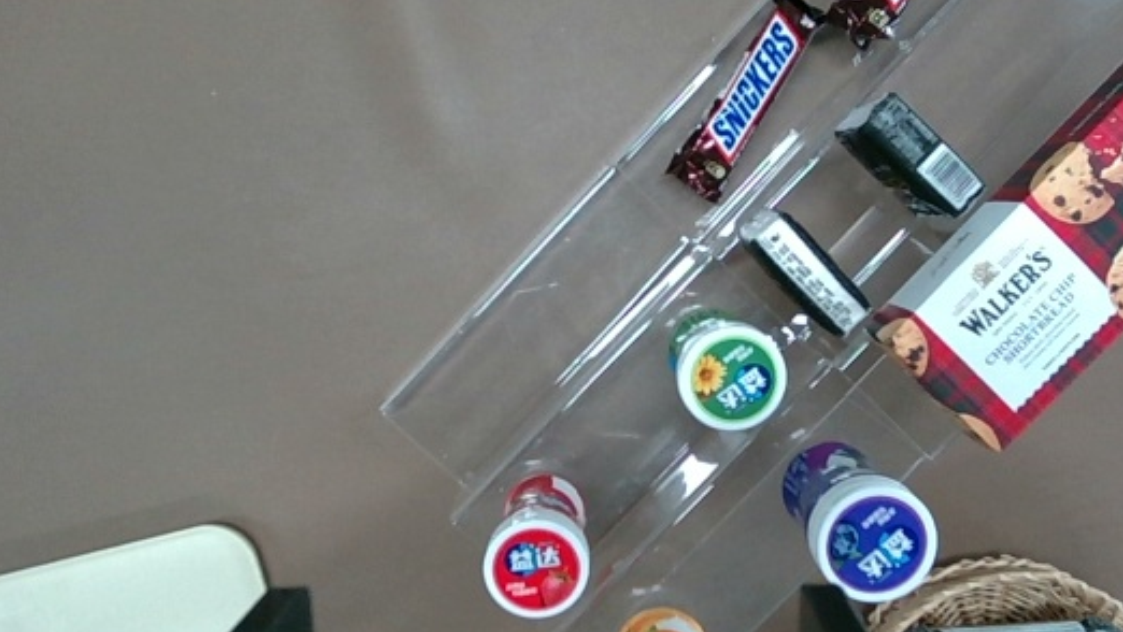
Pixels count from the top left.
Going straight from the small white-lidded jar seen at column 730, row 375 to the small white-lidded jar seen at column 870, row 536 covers 9.5 centimetres.
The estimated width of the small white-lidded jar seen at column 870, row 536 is 5.2 centimetres.
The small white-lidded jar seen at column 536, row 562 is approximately 4.8 centimetres in width.
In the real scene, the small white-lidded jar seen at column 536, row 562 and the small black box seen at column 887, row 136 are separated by 27.9 centimetres, point to point.
